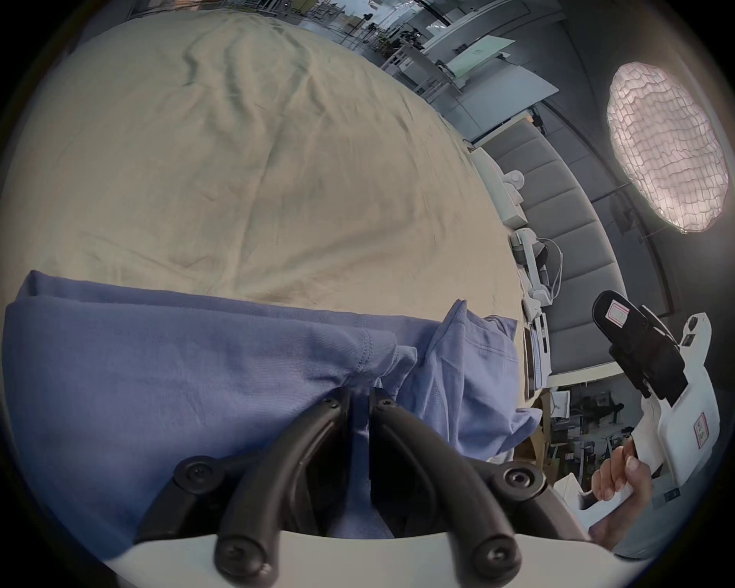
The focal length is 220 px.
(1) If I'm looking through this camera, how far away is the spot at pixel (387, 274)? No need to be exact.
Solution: 17 centimetres
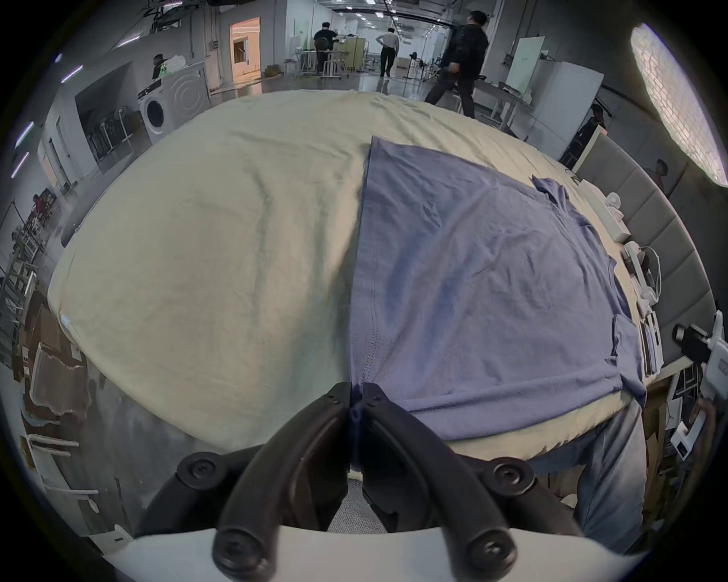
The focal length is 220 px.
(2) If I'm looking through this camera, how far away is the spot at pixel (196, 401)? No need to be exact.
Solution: 13 centimetres
